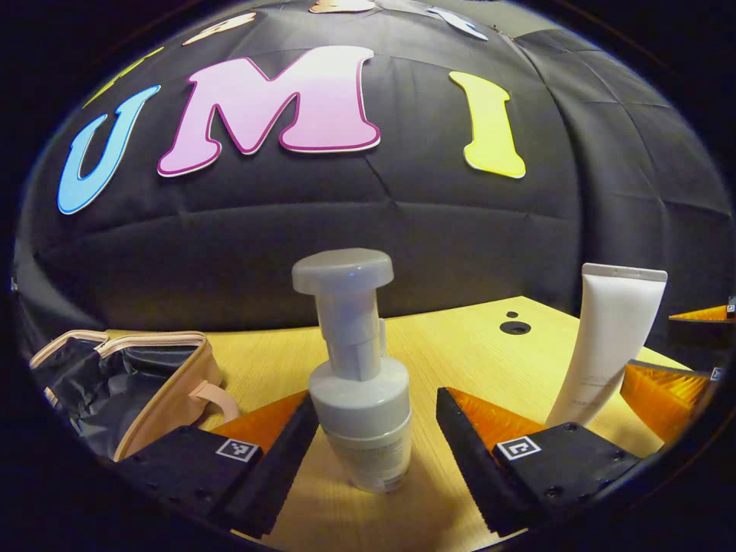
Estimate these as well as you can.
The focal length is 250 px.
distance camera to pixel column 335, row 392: 93 mm.
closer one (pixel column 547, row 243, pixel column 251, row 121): Pixel column 251, row 121.
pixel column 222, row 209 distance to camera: 321 mm.
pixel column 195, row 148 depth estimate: 267 mm.
